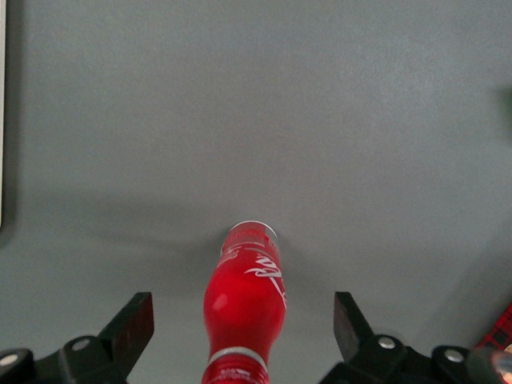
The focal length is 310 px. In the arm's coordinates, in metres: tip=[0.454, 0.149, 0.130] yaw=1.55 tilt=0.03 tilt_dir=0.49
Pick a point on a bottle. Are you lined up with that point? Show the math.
Bottle: at (243, 301)
Where the gripper would land: (243, 267)
Error right in the picture ≈ 0.000 m
Error up in the picture ≈ -0.010 m
Picture right, in the arm's axes = (cos(yaw), sin(yaw)) = (cos(1.55), sin(1.55)) = (0.021, 1.000)
Picture up, in the arm's axes = (-sin(yaw), cos(yaw)) = (-1.000, 0.021)
Move = error right × picture right + error up × picture up = 0.000 × (0.021, 1.000) + (-0.010) × (-1.000, 0.021) = (0.010, 0.000) m
Goal = tip + move = (0.454, 0.149) + (0.010, 0.000) = (0.464, 0.149) m
Length of the move = √(0.010² + 0.000²) = 0.010 m
Lined up (within 0.02 m)? 0.010 < 0.02, so yes
